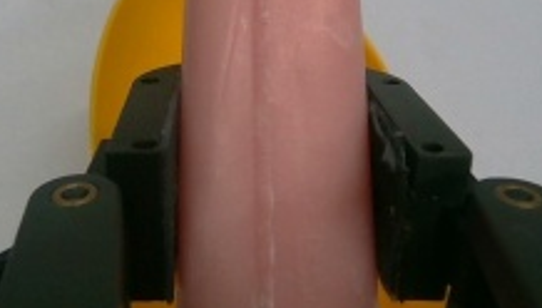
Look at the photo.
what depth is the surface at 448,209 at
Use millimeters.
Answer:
76
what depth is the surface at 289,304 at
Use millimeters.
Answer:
68
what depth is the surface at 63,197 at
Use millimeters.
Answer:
73
